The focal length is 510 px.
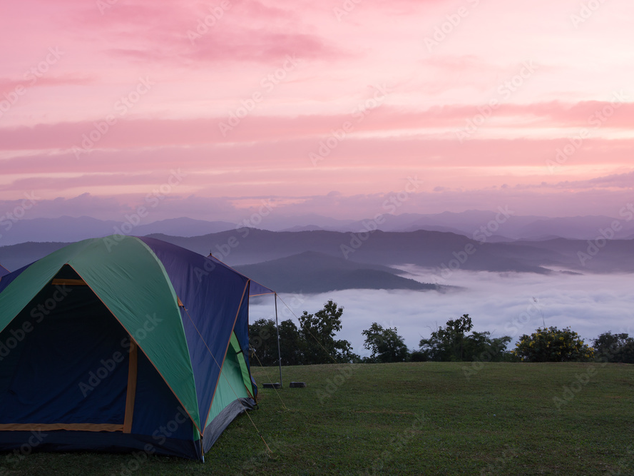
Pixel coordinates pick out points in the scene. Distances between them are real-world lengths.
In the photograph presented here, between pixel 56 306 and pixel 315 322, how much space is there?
752 inches

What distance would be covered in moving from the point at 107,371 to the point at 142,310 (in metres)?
1.05

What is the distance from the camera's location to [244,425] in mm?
8177

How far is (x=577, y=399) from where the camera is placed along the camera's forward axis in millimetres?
10063

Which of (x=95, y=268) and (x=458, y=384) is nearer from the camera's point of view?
(x=95, y=268)

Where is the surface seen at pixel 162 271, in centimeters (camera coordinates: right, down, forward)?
(-227, 49, 742)

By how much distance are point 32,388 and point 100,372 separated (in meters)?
0.95

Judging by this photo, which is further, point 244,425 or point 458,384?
point 458,384

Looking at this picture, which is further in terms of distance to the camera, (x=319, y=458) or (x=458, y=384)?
(x=458, y=384)

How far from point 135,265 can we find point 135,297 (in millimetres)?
606

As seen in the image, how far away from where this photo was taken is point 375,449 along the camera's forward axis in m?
6.97

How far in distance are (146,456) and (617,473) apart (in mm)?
5781

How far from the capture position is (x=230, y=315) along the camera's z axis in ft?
26.8

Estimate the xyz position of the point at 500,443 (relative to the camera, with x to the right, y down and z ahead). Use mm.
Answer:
(2586, 2893, 7269)

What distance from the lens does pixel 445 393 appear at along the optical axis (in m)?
10.7

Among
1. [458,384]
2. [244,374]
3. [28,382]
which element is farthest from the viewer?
[458,384]

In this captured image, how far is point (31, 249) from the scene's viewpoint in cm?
7548

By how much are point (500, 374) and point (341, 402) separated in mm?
5181

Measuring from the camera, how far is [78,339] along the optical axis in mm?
7215

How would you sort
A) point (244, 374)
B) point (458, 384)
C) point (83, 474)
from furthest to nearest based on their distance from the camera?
point (458, 384)
point (244, 374)
point (83, 474)

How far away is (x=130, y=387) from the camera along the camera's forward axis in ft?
22.8

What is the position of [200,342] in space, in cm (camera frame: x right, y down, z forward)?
(-168, 150, 726)

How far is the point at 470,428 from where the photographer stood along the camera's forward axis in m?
8.10
